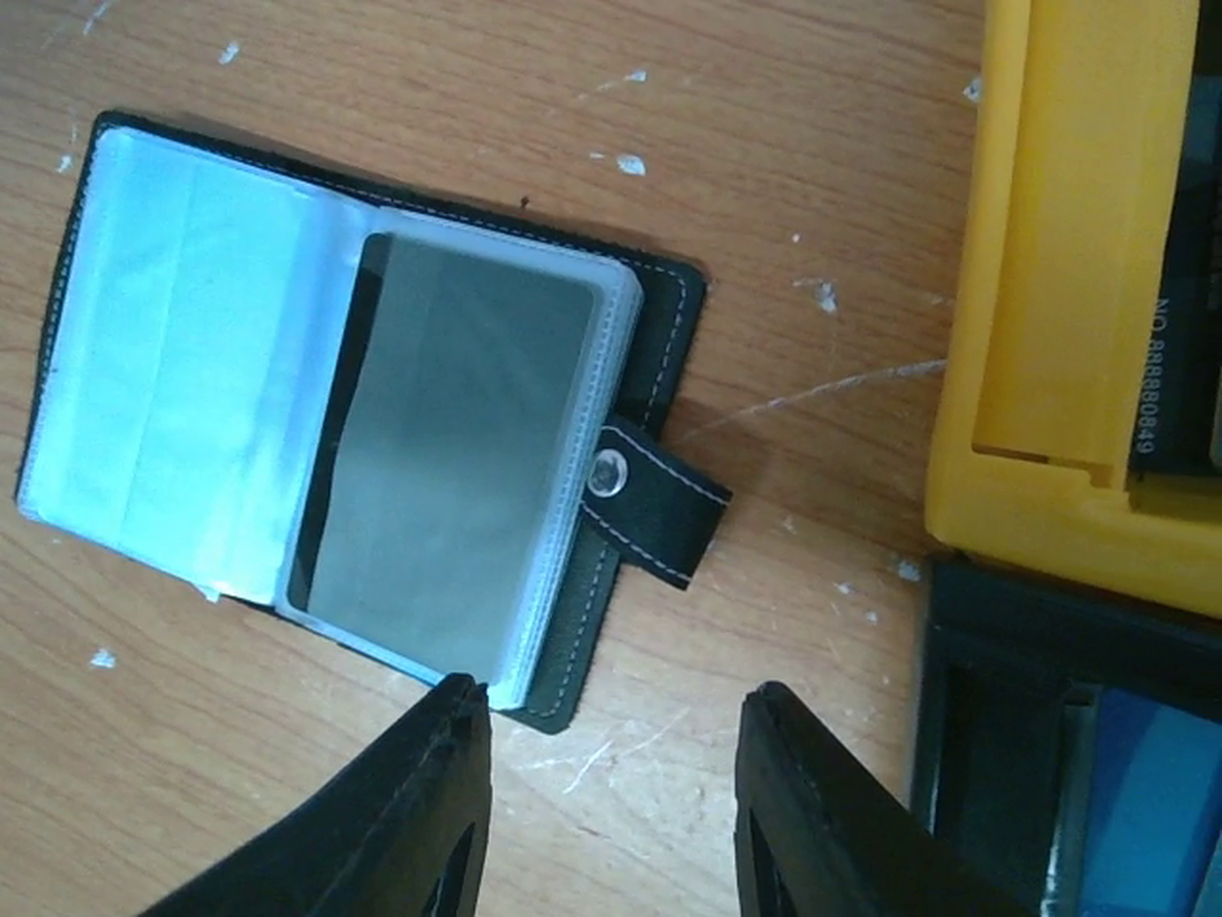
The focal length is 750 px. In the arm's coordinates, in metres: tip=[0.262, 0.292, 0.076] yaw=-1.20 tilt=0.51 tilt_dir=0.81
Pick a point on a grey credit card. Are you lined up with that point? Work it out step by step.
Grey credit card: pixel (449, 449)
Where the gripper would land: (693, 600)
Gap right in the picture ≈ -0.047 m
Gap up in the picture ≈ 0.032 m
Picture right, in the arm's axes = (cos(yaw), sin(yaw)) = (cos(-1.20), sin(-1.20)) = (0.362, -0.932)
Picture up, in the arm's axes = (-sin(yaw), cos(yaw)) = (0.932, 0.362)
Move = gap right × picture right + gap up × picture up = -0.047 × (0.362, -0.932) + 0.032 × (0.932, 0.362) = (0.013, 0.055) m
New position = tip + move = (0.262, 0.292) + (0.013, 0.055) = (0.275, 0.347) m
Length of the move = √(0.013² + 0.055²) = 0.057 m
Lined up (within 0.02 m)? 0.057 ≥ 0.02, so no
